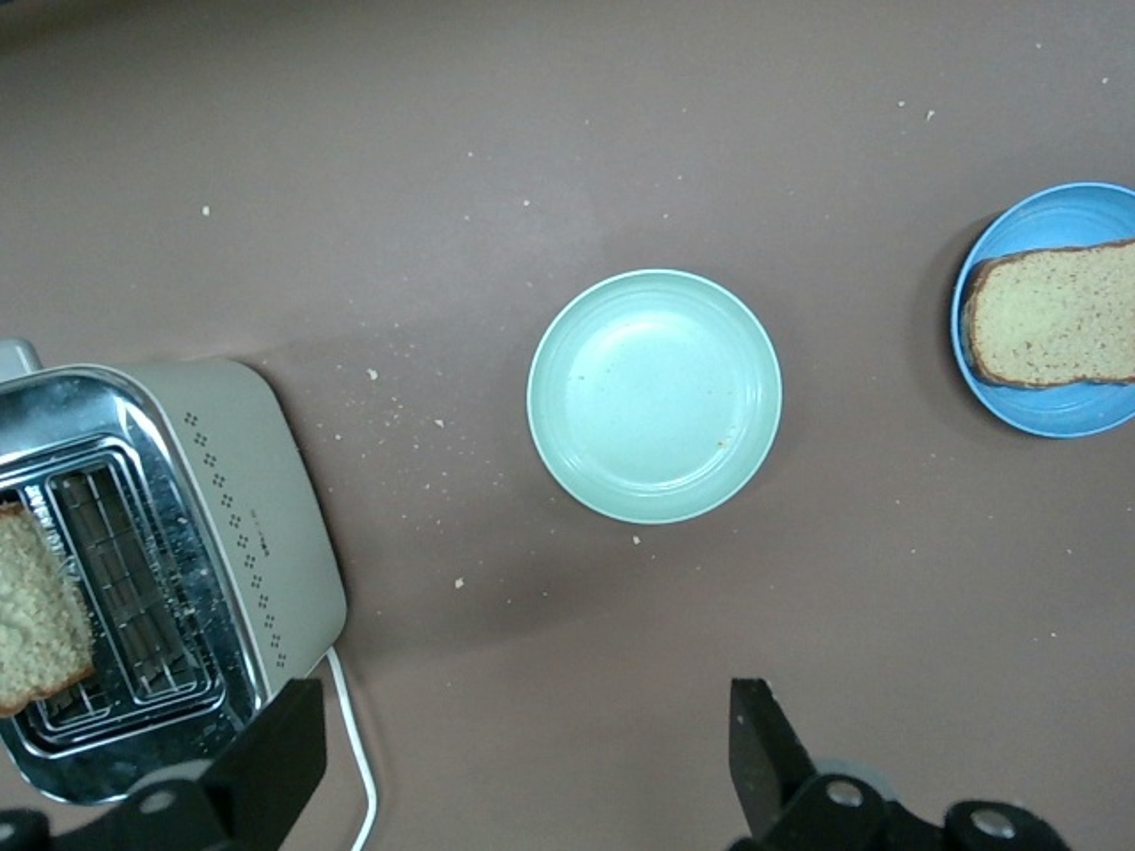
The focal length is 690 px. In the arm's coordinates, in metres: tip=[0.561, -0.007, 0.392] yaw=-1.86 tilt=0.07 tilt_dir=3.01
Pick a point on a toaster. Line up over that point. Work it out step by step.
Toaster: at (160, 474)
Spot straight below the gripper: (555, 438)
Gap right in the picture ≈ -0.213 m
Gap up in the picture ≈ 0.011 m (measured in the arm's xy plane; from this camera angle, the point appears below the landing spot)
Picture right, in the arm's axes = (cos(yaw), sin(yaw)) = (cos(-1.86), sin(-1.86)) = (-0.285, -0.958)
Picture up, in the arm's axes = (-sin(yaw), cos(yaw)) = (0.958, -0.285)
Move = gap right · picture right + gap up · picture up = -0.213 · (-0.285, -0.958) + 0.011 · (0.958, -0.285) = (0.071, 0.201) m
Goal = tip + move = (0.561, -0.007) + (0.071, 0.201) = (0.632, 0.194) m
Length of the move = √(0.071² + 0.201²) = 0.213 m
Already lined up (within 0.02 m)? 0.213 ≥ 0.02, so no
